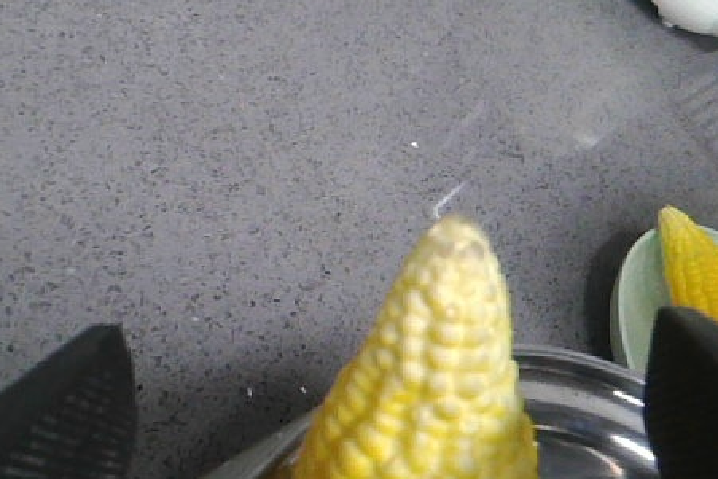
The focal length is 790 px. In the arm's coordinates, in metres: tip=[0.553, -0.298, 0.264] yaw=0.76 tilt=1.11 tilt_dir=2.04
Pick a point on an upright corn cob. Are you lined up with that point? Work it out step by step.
Upright corn cob: at (416, 460)
Spot straight below the gripper: (243, 461)
Gap right in the image ≈ -0.014 m (measured parallel to the ground, though from here the point appears right of the landing spot)
Gap up in the image ≈ -0.024 m
Image right, in the arm's axes = (cos(yaw), sin(yaw)) = (cos(0.76), sin(0.76)) = (0.725, 0.689)
Image up, in the arm's axes = (-sin(yaw), cos(yaw)) = (-0.689, 0.725)
Move = gap right * image right + gap up * image up = -0.014 * (0.725, 0.689) + (-0.024) * (-0.689, 0.725) = (0.006, -0.027) m
New position = tip + move = (0.553, -0.298) + (0.006, -0.027) = (0.559, -0.325) m
Length of the move = sqrt(0.006^2 + (-0.027)^2) = 0.028 m
Lined up (within 0.02 m)? 0.028 >= 0.02, so no
